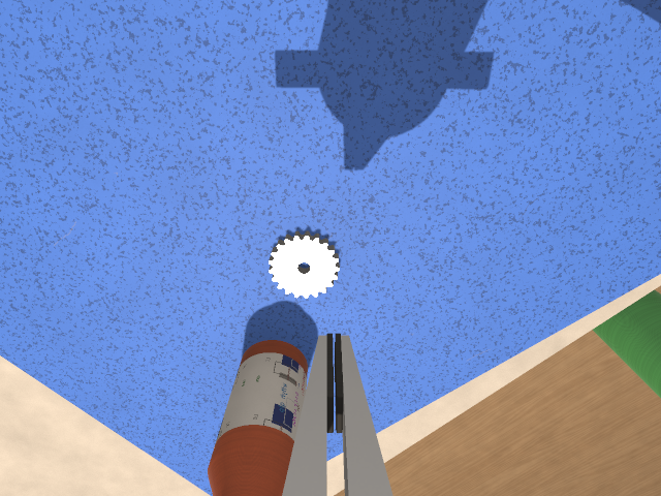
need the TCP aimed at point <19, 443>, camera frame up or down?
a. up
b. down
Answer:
b
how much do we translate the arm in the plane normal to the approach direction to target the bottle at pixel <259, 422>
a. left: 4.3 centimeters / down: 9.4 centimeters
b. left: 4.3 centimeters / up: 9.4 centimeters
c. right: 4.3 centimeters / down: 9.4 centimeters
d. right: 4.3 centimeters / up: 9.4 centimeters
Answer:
a
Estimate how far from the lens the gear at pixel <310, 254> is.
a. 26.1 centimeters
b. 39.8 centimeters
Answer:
a
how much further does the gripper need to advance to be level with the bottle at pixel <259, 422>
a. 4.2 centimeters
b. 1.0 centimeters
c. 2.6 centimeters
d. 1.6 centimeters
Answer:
a
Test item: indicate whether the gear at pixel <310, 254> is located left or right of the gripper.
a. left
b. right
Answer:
a
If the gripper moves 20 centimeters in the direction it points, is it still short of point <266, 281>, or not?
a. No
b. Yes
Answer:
a
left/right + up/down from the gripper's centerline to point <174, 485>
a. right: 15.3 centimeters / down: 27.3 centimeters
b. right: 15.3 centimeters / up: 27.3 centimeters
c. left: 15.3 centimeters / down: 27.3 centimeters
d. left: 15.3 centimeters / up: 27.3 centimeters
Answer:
c
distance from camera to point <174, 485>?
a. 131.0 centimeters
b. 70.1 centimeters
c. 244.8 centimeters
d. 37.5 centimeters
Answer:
d
